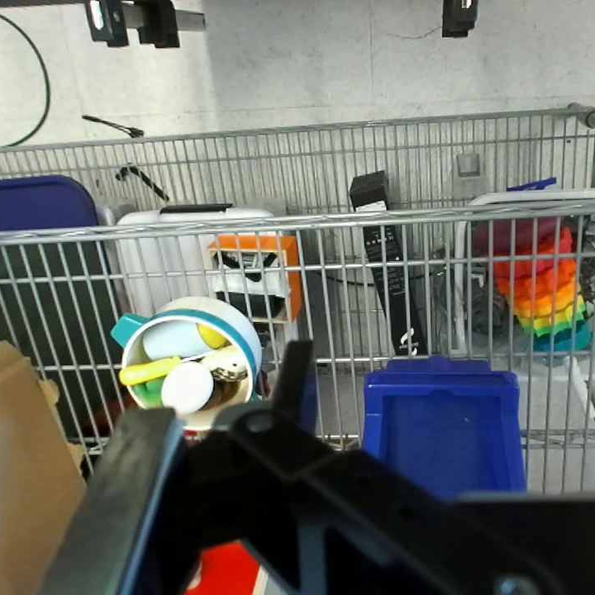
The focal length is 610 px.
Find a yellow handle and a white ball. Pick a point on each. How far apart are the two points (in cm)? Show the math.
Yellow handle: at (140, 373), depth: about 56.4 cm
White ball: at (188, 381), depth: about 55.3 cm
Offset in the image plane: about 4.8 cm
Depth offset = 56.4 - 55.3 = 1.1 cm
Straight-line distance = sqrt(offset in the image plane^2 + depth offset^2) = sqrt(4.8^2 + 1.1^2) = 4.9 cm
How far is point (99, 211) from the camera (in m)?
1.018
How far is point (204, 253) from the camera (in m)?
0.988
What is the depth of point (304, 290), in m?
1.011
